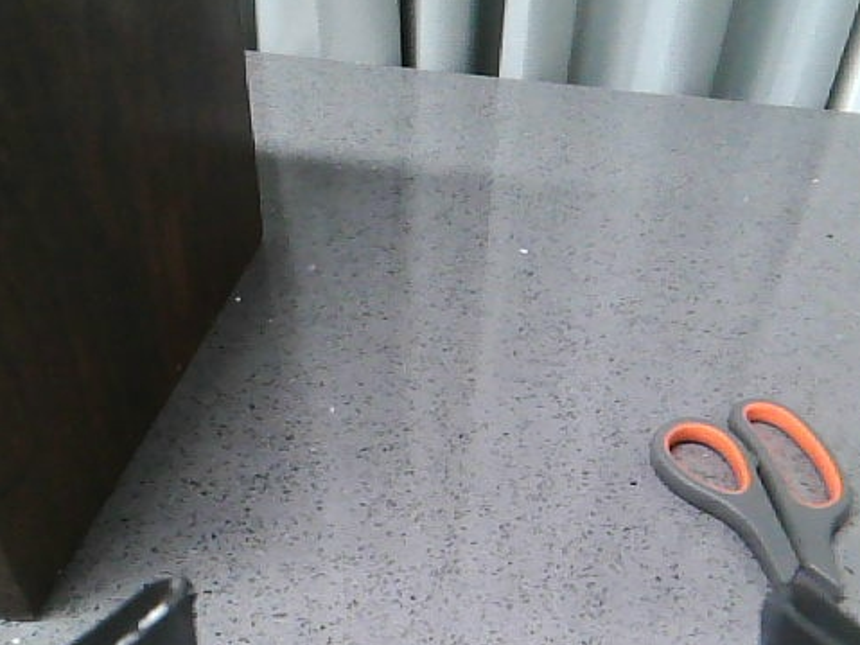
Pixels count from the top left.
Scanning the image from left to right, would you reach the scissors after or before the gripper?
after
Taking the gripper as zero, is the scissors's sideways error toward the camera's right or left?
right
